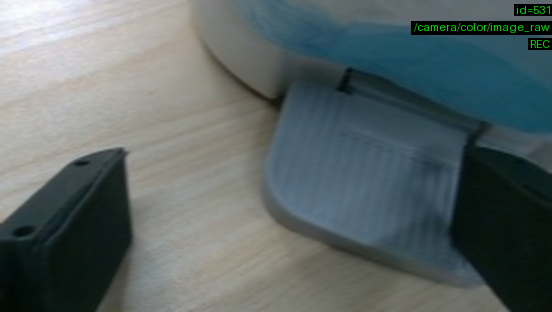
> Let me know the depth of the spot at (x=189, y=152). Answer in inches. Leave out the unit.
4.7
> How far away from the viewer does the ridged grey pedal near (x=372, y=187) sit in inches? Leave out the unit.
4.1
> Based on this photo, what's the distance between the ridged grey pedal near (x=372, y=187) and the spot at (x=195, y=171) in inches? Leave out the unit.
1.8
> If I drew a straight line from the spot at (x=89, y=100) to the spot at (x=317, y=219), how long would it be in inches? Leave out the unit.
2.9
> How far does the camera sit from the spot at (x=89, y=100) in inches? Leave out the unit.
4.7
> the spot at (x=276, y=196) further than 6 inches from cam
no
